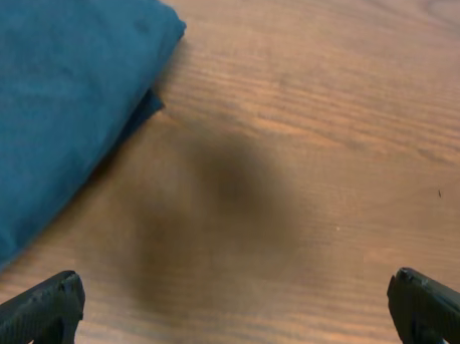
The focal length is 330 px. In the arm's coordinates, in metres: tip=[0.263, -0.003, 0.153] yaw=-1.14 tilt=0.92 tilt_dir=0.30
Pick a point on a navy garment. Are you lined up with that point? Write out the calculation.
Navy garment: pixel (39, 61)
Where the gripper would land if lowered straight down: (198, 312)
Gap right in the image ≈ -0.122 m
Gap up in the image ≈ 0.152 m
Image right, in the arm's axes = (cos(yaw), sin(yaw)) = (cos(-1.14), sin(-1.14)) = (0.418, -0.909)
Image up, in the arm's axes = (-sin(yaw), cos(yaw)) = (0.909, 0.418)
Move = gap right · image right + gap up · image up = -0.122 · (0.418, -0.909) + 0.152 · (0.909, 0.418) = (0.087, 0.174) m
Goal = tip + move = (0.263, -0.003) + (0.087, 0.174) = (0.350, 0.171) m
Length of the move = √(0.087² + 0.174²) = 0.195 m
Lined up (within 0.02 m)? 0.195 ≥ 0.02, so no
